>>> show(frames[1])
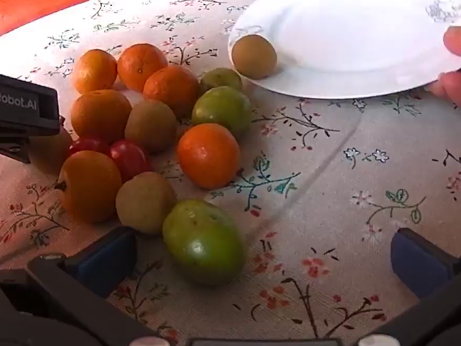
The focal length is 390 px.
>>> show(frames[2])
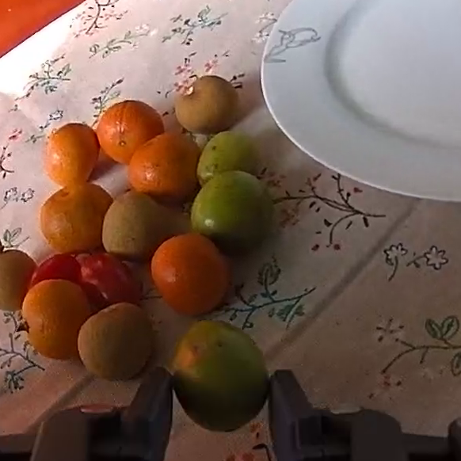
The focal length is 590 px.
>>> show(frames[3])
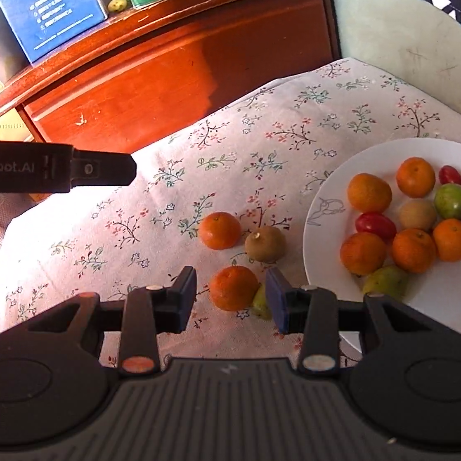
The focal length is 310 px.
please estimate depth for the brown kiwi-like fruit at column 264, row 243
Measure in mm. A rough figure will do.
approximately 218mm
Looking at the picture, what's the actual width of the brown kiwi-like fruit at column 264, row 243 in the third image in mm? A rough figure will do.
approximately 31mm
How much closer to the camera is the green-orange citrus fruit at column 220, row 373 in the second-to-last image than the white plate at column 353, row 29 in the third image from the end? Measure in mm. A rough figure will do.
123mm
